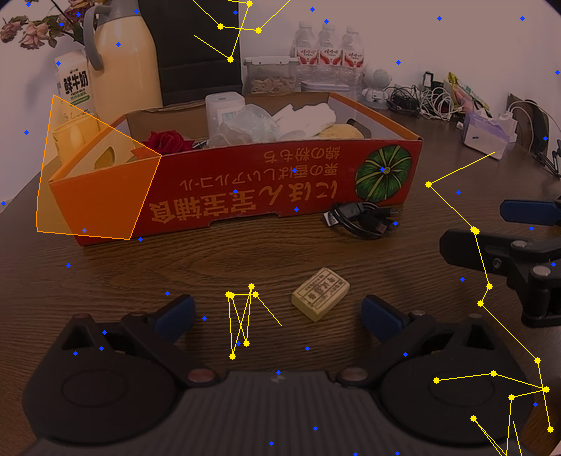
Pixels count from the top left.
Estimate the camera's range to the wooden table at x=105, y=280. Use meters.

0.171

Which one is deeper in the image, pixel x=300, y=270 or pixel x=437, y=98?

pixel x=437, y=98

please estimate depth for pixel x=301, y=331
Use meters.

0.147

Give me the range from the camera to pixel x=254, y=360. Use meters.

0.132

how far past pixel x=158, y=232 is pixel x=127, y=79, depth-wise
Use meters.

0.141

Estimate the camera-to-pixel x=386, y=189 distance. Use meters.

0.231

